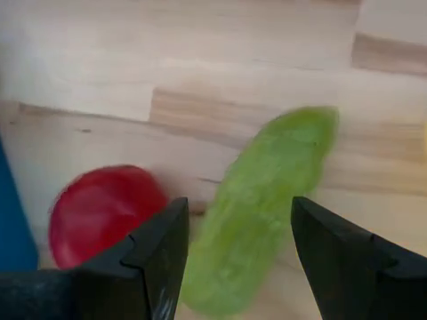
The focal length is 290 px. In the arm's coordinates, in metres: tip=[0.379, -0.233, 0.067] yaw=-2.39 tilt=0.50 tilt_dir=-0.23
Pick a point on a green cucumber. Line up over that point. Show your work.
Green cucumber: pixel (259, 213)
Spot straight below the gripper: (254, 202)
Offset right in the picture ≈ 0.002 m
Offset up in the picture ≈ -0.006 m
Picture right, in the arm's axes = (cos(yaw), sin(yaw)) = (cos(-2.39), sin(-2.39)) = (-0.731, -0.683)
Picture up, in the arm's axes = (-sin(yaw), cos(yaw)) = (0.683, -0.731)
Move = offset right × picture right + offset up × picture up = 0.002 × (-0.731, -0.683) + (-0.006) × (0.683, -0.731) = (-0.006, 0.003) m
New position = tip + move = (0.379, -0.233) + (-0.006, 0.003) = (0.373, -0.230) m
Distance to move = √((-0.006)² + 0.003²) = 0.007 m
Lined up to begin with (within 0.02 m)? 0.007 < 0.02, so yes
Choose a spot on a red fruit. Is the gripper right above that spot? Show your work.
Red fruit: pixel (104, 218)
Spot straight below the gripper: (254, 202)
Offset right in the picture ≈ -0.073 m
Offset up in the picture ≈ -0.008 m
Picture right, in the arm's axes = (cos(yaw), sin(yaw)) = (cos(-2.39), sin(-2.39)) = (-0.731, -0.683)
Picture up, in the arm's axes = (-sin(yaw), cos(yaw)) = (0.683, -0.731)
Move = offset right × picture right + offset up × picture up = -0.073 × (-0.731, -0.683) + (-0.008) × (0.683, -0.731) = (0.048, 0.056) m
New position = tip + move = (0.379, -0.233) + (0.048, 0.056) = (0.427, -0.177) m
Distance to move = √(0.048² + 0.056²) = 0.074 m
Lined up (within 0.02 m)? 0.074 ≥ 0.02, so no
